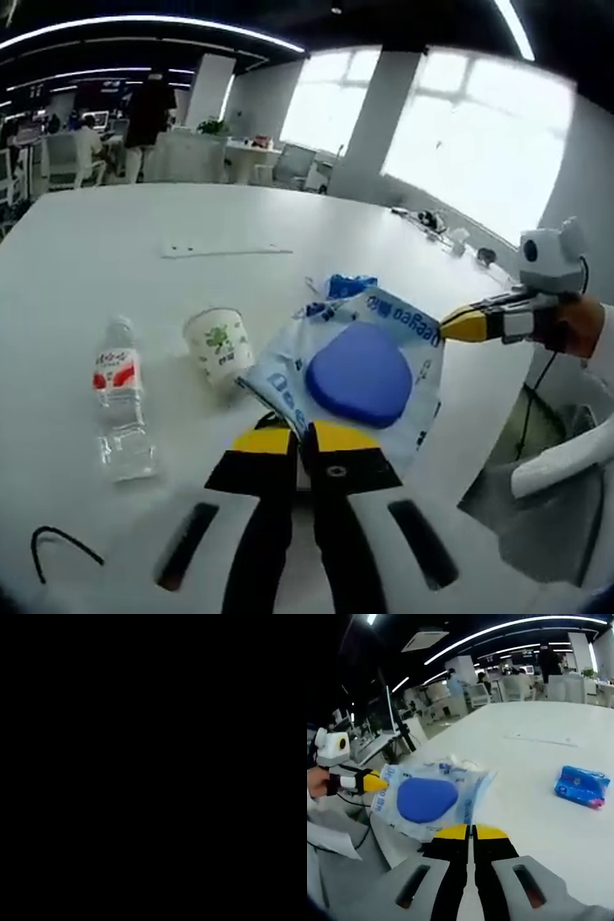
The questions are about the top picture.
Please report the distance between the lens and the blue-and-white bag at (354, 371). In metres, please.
0.168m
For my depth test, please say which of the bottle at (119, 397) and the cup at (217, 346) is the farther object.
The cup
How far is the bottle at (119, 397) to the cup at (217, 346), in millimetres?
112mm
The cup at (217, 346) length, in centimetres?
9.4cm
